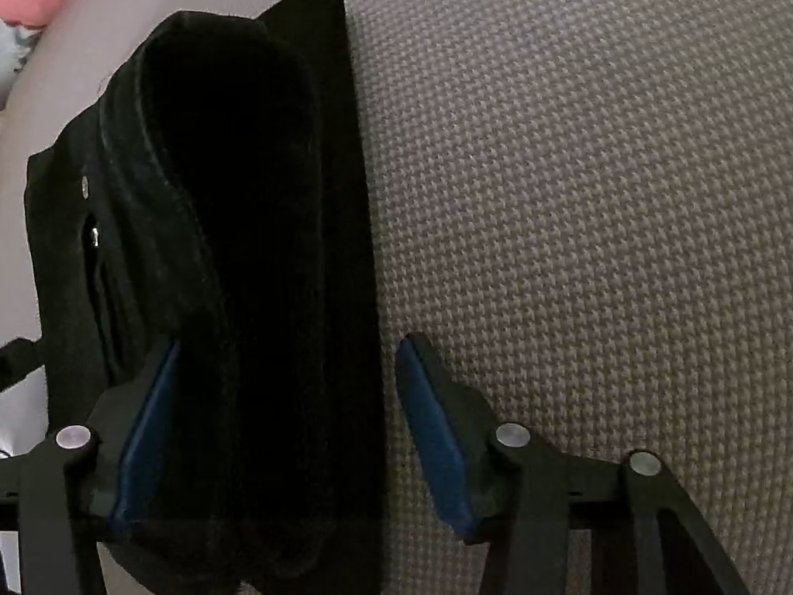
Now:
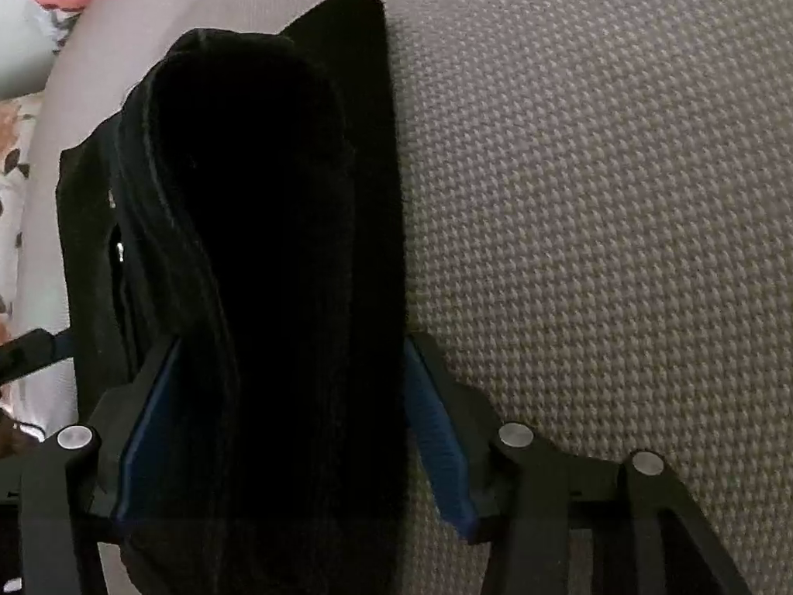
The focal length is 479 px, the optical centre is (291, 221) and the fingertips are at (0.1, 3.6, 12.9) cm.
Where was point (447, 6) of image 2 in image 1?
[410, 0]
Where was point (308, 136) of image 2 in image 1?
[277, 119]
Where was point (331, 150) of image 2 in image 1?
[306, 135]
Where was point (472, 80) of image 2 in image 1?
[434, 69]
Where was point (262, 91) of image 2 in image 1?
[236, 74]
